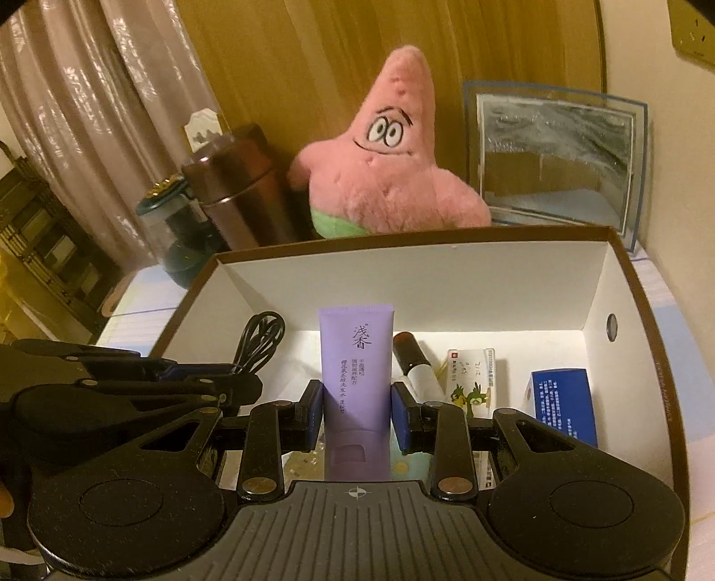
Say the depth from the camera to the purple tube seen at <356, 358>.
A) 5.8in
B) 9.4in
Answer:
A) 5.8in
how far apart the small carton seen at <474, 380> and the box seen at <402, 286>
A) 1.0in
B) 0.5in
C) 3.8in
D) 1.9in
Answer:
C) 3.8in
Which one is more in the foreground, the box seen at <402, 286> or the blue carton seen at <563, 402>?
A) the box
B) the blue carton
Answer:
B) the blue carton
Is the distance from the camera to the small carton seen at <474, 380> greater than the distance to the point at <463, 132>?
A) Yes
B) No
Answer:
B) No
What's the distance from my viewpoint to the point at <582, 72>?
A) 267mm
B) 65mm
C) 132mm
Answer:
A) 267mm
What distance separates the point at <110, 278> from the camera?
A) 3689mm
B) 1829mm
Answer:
B) 1829mm
